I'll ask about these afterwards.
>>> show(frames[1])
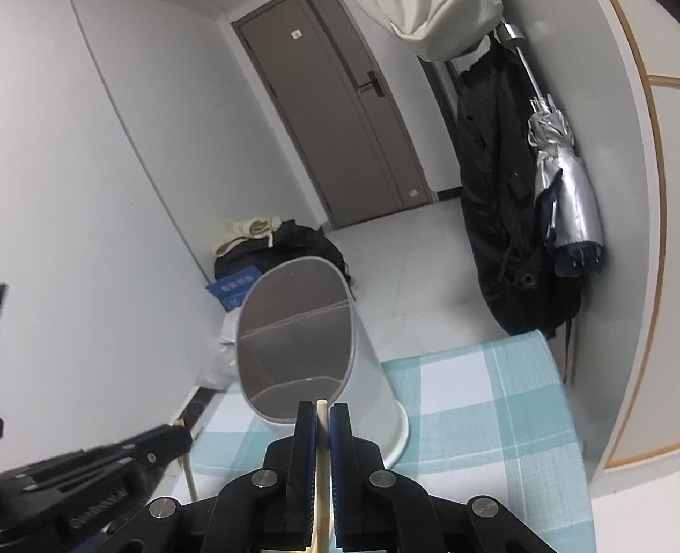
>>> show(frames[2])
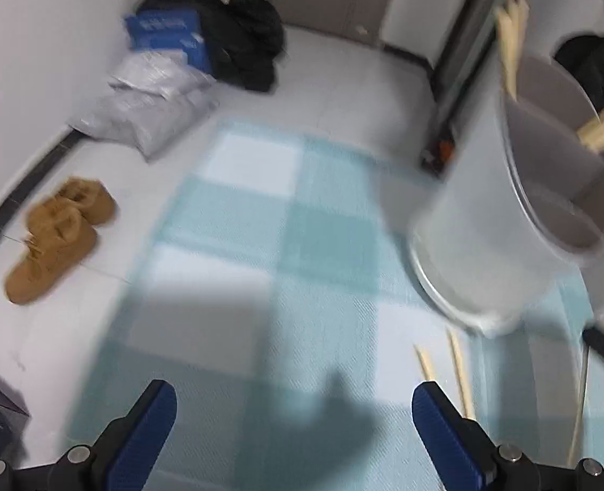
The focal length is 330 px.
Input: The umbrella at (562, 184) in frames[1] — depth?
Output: 12.4 inches
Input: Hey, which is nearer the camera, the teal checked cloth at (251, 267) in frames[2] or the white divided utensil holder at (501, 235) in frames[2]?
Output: the white divided utensil holder
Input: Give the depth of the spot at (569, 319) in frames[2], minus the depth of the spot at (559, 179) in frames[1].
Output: -2.5 inches
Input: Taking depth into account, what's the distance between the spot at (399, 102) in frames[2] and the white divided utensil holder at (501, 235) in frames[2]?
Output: 60.7 inches
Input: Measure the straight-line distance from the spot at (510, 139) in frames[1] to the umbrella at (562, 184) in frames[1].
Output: 3.7 inches
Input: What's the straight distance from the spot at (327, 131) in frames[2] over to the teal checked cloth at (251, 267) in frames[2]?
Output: 40.5 inches
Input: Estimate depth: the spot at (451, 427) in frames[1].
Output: 10.7 inches
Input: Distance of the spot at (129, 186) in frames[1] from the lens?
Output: 44.4 inches
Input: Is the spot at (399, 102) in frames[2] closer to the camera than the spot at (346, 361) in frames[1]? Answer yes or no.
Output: no
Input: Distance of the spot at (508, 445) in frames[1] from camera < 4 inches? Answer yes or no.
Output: no
